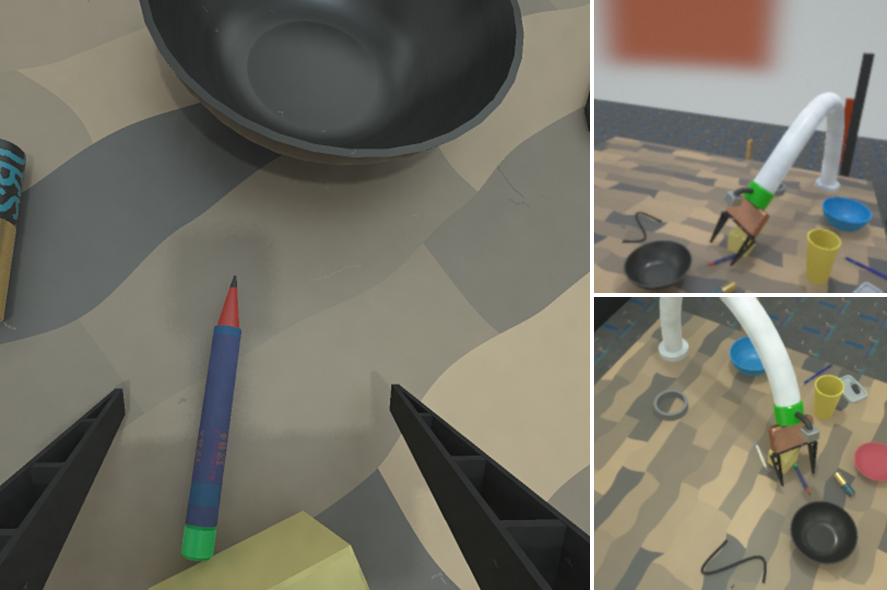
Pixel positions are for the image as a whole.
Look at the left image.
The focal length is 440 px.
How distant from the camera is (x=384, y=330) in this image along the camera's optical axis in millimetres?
175

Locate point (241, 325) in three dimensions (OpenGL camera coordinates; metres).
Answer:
(-0.020, -0.012, -0.165)

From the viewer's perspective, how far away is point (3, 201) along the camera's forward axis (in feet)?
0.482

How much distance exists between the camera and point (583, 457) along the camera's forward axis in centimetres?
17.5

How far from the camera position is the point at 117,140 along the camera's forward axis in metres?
0.179

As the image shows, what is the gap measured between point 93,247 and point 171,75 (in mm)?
88

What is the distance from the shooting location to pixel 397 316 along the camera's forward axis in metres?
0.178

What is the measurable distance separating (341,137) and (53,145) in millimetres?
121

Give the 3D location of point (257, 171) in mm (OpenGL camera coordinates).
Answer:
(-16, 53, -187)

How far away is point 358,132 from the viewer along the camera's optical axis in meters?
0.197

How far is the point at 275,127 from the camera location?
190mm

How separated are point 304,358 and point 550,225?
128mm

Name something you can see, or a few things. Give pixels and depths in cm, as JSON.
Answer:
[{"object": "bowl", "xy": [342, 70], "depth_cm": 20.8}, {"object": "pen", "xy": [213, 434], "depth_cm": 14.2}]

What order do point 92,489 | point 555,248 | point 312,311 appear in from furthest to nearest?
point 555,248 → point 312,311 → point 92,489

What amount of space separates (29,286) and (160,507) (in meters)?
0.091

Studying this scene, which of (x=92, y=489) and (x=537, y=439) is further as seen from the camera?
(x=537, y=439)

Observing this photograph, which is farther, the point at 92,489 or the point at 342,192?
the point at 342,192

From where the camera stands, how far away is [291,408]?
0.159m
